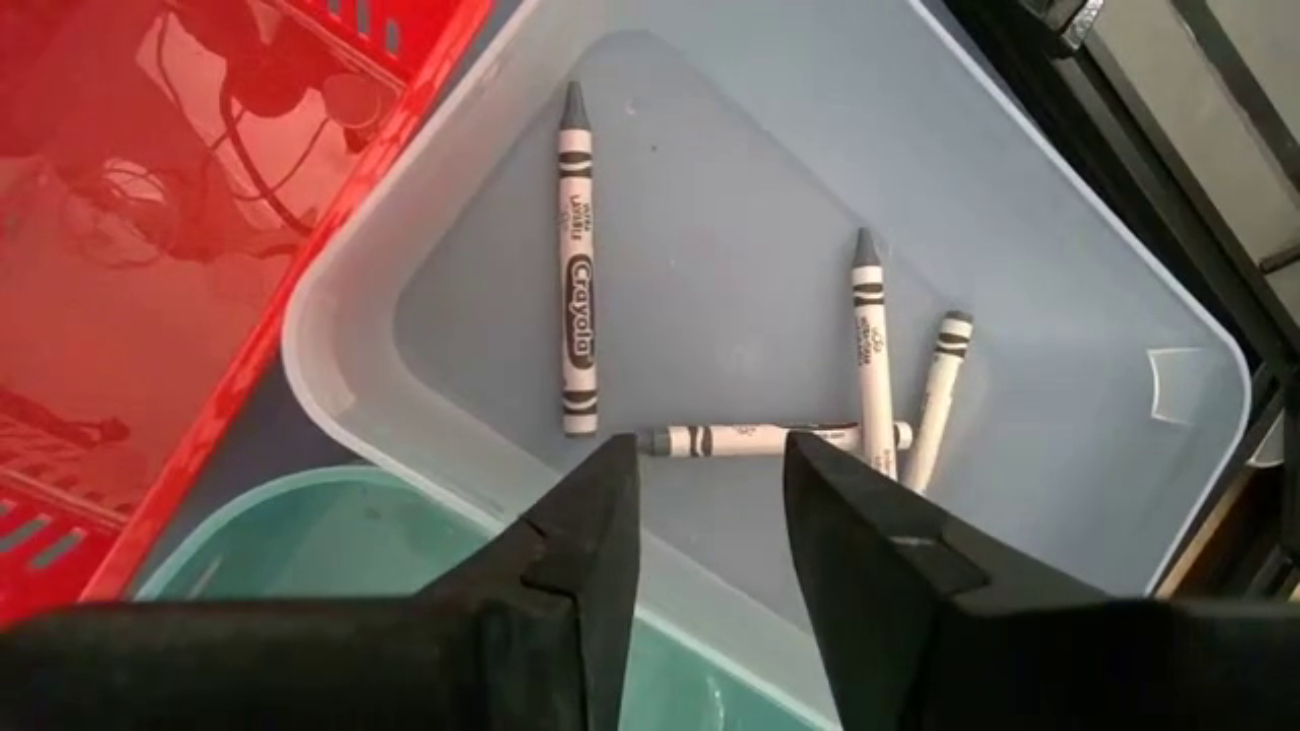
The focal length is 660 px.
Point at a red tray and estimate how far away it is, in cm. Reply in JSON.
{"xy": [210, 118], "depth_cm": 14.7}
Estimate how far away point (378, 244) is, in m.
0.119
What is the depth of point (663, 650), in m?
0.186
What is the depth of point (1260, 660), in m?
0.035
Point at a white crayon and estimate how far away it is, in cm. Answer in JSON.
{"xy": [575, 128], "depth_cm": 16.4}
